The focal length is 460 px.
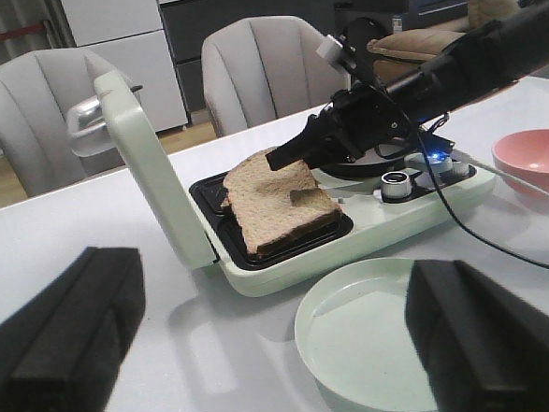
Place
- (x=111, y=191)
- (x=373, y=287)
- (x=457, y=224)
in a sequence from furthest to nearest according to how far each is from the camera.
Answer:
(x=111, y=191) > (x=457, y=224) > (x=373, y=287)

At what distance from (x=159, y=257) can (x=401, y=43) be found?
5.106 ft

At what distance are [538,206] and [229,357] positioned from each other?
1.363ft

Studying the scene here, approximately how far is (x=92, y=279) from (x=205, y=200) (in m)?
0.518

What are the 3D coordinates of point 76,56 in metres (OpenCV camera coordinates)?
(-0.703, -0.531, 1.612)

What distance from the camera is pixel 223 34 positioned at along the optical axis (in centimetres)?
141.1

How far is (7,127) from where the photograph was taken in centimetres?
143.4

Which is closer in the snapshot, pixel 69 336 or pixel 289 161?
pixel 69 336

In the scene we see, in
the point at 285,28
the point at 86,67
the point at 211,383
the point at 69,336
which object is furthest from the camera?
the point at 86,67

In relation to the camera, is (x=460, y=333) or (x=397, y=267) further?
(x=397, y=267)

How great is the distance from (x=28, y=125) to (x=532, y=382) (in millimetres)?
1710

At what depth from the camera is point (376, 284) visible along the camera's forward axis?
48.5 centimetres

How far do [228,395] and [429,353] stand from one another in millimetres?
347

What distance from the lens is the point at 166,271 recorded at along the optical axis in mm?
581

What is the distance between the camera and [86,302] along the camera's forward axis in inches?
3.47

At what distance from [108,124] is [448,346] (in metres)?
0.338

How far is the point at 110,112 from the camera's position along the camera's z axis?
1.240ft

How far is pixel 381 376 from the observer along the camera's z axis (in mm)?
393

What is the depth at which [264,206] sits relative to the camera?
51.5 cm

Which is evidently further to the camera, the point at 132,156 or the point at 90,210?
the point at 90,210

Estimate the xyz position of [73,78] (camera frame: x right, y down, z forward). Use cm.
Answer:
(-70.9, -44.9, 160.8)

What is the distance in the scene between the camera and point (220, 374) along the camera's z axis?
0.431m

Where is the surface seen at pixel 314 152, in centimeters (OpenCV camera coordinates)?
(4.4, -5.8, 49.9)
